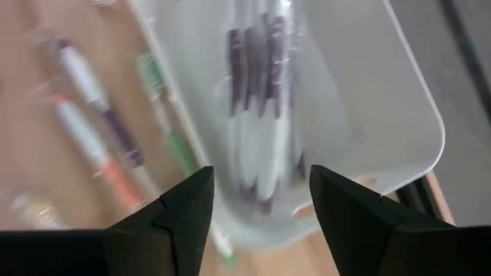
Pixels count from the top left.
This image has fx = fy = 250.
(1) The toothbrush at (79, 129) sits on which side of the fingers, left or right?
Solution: left
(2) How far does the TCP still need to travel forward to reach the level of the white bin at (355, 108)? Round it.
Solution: 4 inches
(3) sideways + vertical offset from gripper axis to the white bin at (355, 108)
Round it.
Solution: 3 inches to the right; 0 inches up
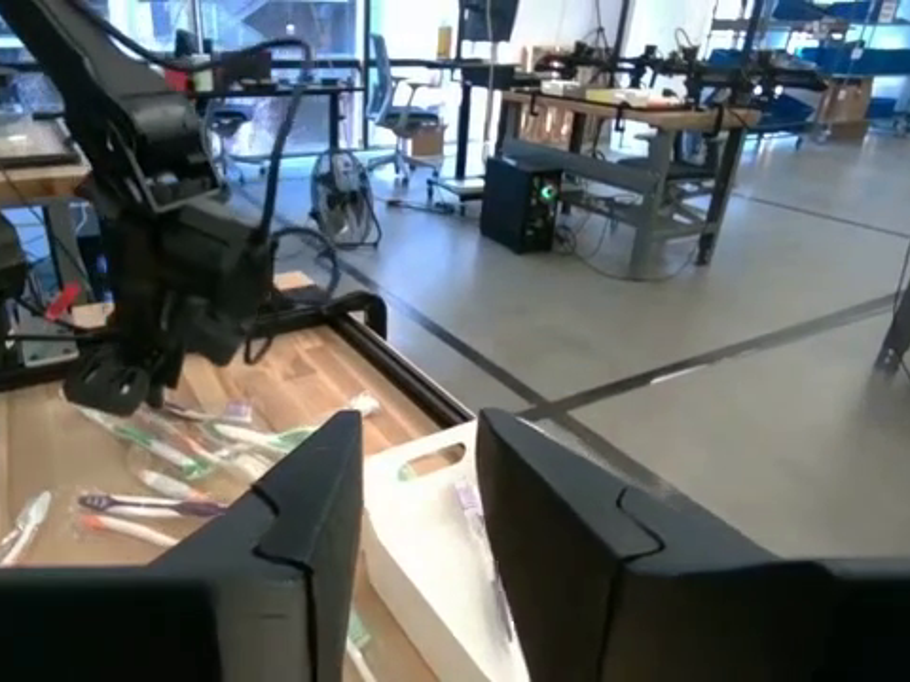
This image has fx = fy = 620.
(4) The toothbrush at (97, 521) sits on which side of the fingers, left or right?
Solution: left
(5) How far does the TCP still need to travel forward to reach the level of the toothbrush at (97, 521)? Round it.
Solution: 11 inches
